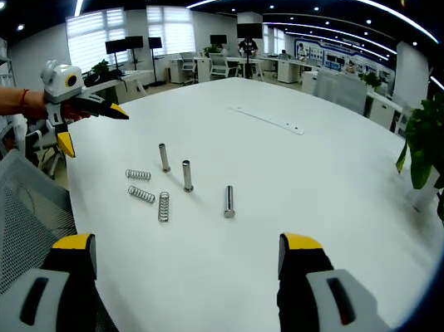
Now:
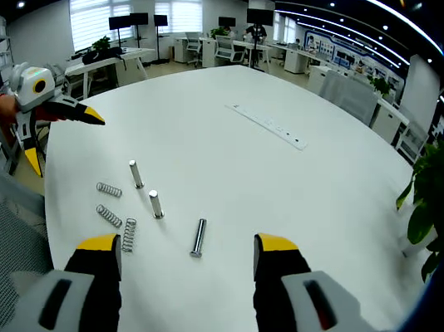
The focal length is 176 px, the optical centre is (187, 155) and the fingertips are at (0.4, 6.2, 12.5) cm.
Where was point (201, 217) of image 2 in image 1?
[228, 185]
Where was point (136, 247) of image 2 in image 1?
[171, 217]
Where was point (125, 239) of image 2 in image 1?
[161, 212]
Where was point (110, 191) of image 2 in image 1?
[139, 175]
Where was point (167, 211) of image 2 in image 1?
[196, 185]
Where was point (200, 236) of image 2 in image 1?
[230, 199]
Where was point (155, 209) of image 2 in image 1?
[186, 183]
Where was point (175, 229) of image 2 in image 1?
[206, 197]
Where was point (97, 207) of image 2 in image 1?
[129, 189]
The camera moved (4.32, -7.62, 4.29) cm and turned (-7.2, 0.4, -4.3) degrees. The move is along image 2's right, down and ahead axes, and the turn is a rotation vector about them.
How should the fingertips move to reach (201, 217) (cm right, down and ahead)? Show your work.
Match in image 1: (228, 185)
Lens distortion: small
Corrected for the turn = (228, 185) rotated by (7.2, -0.4, 4.3) degrees = (225, 165)
Disparity in y = 165 - 217 = -52 px
Pixels from centre = 165 - 155 = 10 px
Depth = (focal length × move down - pixels from centre × move ahead) / disparity = (176 × (-7.62) - 10 × 4.29) / (-52) = (-1341.12 - 42.9) / (-52) = -1384.02 / (-52) = 26.6 cm
Right of the camera ≈ 2.1 cm
Down from the camera ≈ 10.0 cm
From the fingertips = (right, down, depth) - fingertips = (2.1, 10.0, 26.6) - (0.4, 6.2, 12.5) = (1.7, 3.8, 14.1) cm
Between the fingers? no
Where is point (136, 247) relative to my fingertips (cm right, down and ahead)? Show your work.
Match in image 1: (171, 217)
Lens distortion: too large to triangulate
Estimated depth ≈ 22.6 cm
Right of the camera ≈ -7.6 cm
Down from the camera ≈ 13.7 cm
From the fingertips = (right, down, depth) - fingertips = (-7.6, 13.7, 22.6) - (0.4, 6.2, 12.5) = (-8.0, 7.5, 10.1) cm
Between the fingers? no
